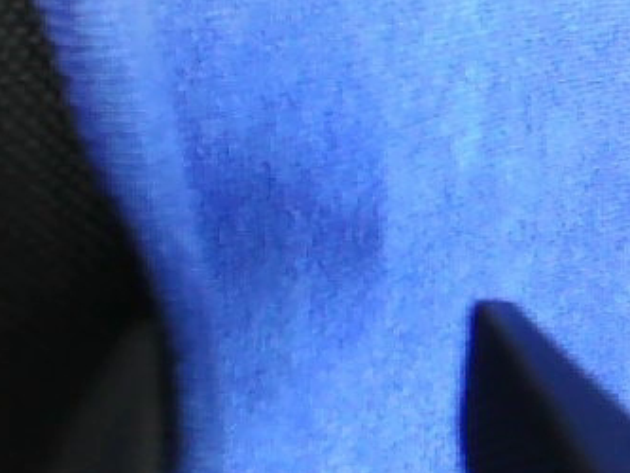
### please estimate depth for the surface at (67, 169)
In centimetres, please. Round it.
Around 11 cm.

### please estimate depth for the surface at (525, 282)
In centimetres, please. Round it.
Around 17 cm.

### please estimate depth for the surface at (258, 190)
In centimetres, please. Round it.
Around 13 cm.

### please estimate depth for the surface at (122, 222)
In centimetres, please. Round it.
Around 12 cm.

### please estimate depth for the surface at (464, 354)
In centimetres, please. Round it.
Around 17 cm.

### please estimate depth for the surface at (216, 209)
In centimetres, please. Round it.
Around 13 cm.

